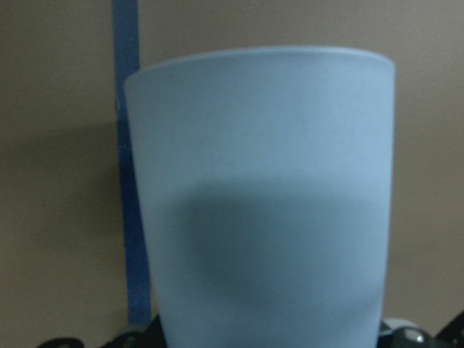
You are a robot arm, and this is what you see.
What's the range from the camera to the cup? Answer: 7.6 cm.
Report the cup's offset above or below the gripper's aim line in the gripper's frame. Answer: 7.3 cm up.
